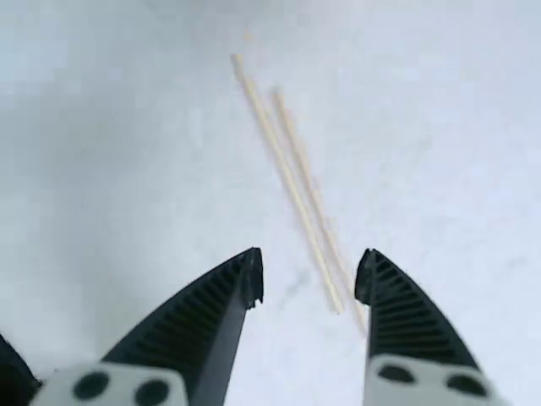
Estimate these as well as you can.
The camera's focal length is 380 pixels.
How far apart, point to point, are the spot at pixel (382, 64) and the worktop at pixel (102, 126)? 18.7 centimeters.
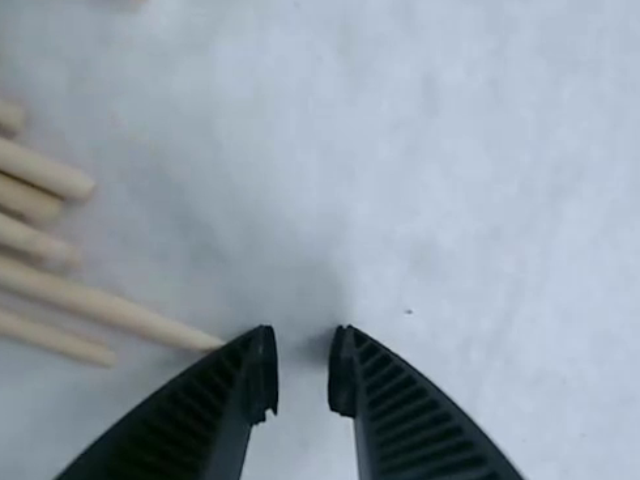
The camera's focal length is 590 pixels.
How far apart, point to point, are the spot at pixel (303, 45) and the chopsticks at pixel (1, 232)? 7.8 centimeters.
